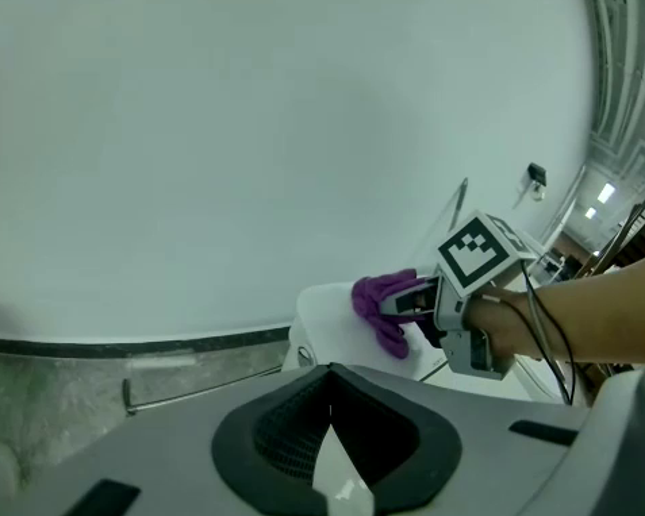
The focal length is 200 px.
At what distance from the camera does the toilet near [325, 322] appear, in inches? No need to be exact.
11

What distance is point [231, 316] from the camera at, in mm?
582

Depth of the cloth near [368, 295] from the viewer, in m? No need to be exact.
0.28

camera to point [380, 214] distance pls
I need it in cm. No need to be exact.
58

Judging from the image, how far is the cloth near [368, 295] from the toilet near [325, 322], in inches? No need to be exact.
3

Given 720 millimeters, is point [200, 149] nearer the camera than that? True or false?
true

